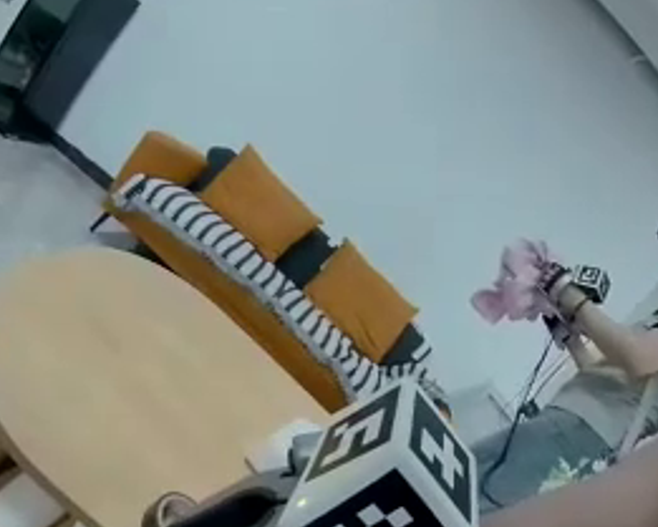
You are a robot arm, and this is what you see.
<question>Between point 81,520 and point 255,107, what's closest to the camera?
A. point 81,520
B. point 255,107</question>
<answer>A</answer>
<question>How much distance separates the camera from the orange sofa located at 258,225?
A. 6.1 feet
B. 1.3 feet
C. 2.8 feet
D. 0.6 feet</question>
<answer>A</answer>
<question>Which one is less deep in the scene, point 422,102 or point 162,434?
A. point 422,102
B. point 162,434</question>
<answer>B</answer>
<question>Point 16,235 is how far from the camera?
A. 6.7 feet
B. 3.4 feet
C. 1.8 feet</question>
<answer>B</answer>
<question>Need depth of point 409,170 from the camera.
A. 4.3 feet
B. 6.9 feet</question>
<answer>B</answer>
